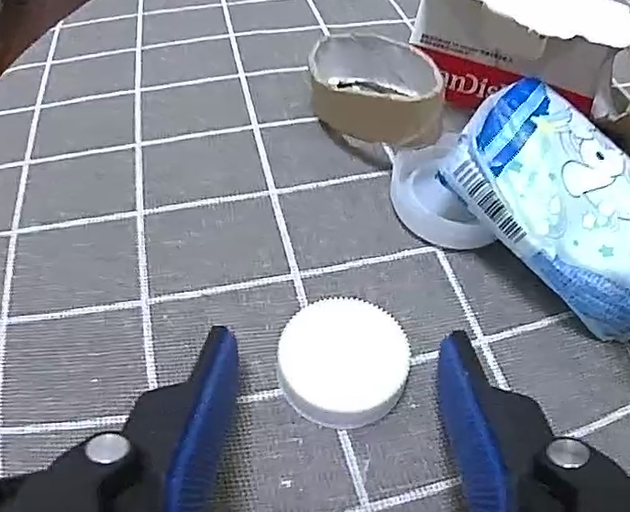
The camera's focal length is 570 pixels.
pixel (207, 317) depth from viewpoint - 0.142 meters.
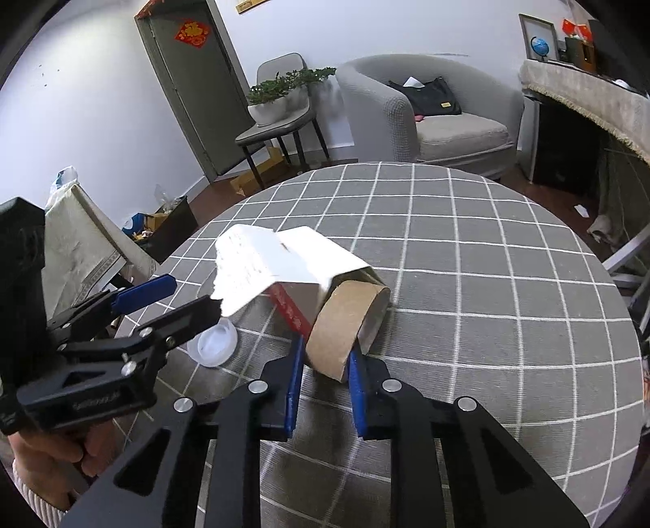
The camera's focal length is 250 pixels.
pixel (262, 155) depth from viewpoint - 2.212 meters.
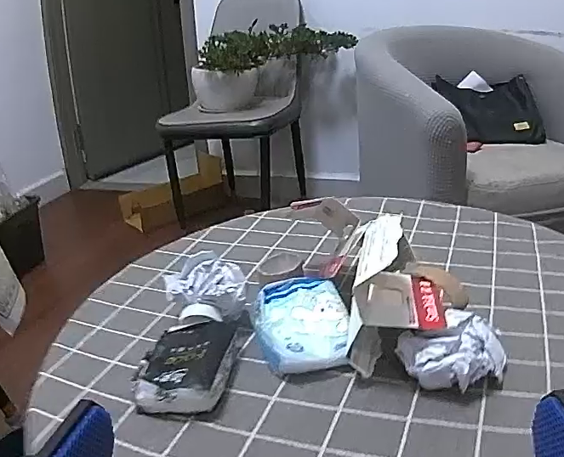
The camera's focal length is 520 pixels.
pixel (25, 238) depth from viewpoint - 1.677 meters.
